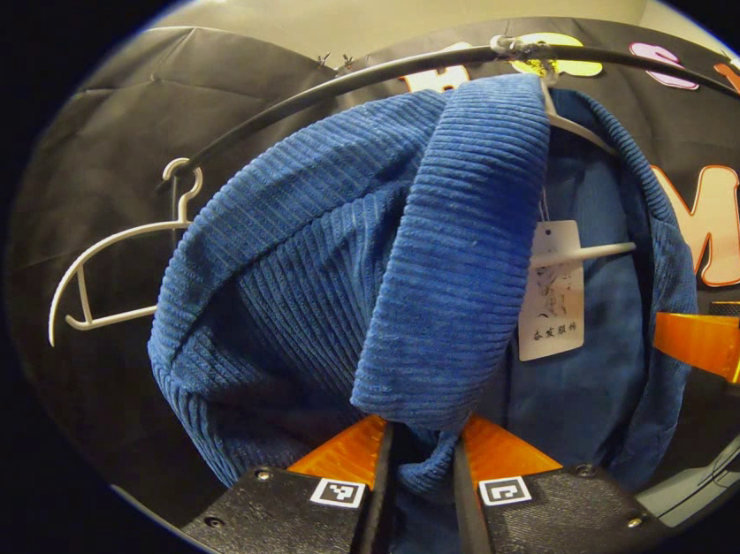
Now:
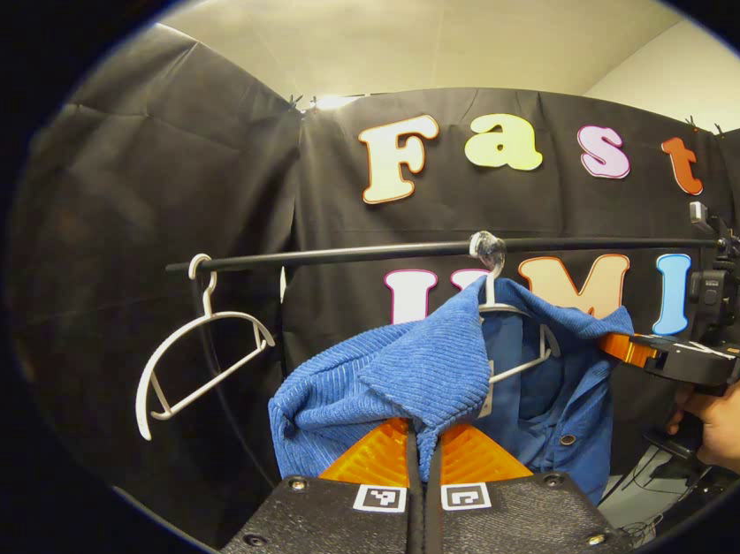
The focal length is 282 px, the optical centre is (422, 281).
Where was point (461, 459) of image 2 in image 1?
on the gripper
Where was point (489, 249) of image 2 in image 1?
[526, 48]
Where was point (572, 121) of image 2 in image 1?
[619, 38]
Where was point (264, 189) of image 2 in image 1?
hidden
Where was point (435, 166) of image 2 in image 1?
hidden
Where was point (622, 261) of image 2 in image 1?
[730, 175]
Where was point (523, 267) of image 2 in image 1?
hidden
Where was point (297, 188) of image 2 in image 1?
hidden
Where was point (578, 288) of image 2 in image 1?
[689, 206]
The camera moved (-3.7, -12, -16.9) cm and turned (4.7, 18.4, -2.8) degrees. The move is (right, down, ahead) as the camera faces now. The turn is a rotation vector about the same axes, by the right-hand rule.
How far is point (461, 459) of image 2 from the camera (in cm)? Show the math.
Same point in image 1: it moves with the camera, so can't triangulate
Depth by eye ≈ 8.4 cm
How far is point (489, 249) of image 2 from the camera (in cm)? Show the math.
Same point in image 1: (526, 48)
Lens distortion: too large to triangulate
Depth by eye ≈ 30.4 cm
